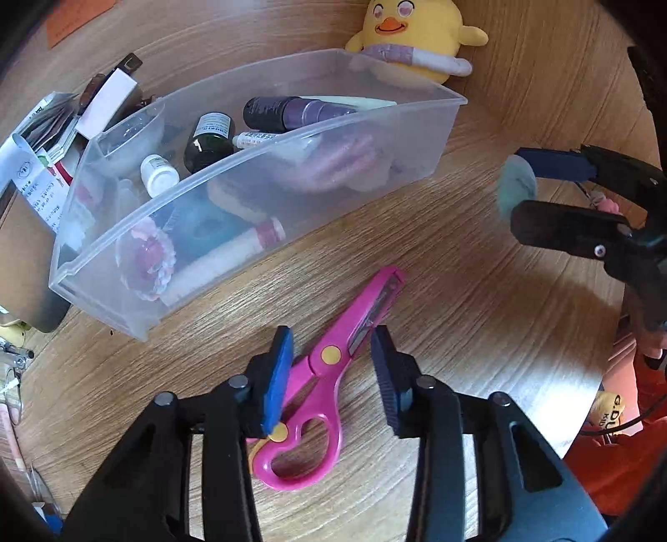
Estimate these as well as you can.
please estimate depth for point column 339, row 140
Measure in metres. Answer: 0.110
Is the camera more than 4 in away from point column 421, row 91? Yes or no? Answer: yes
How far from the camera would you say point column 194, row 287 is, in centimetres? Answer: 12.8
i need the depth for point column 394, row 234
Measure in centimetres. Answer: 16.2
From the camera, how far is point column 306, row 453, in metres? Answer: 0.099
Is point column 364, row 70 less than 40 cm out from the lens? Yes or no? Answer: yes
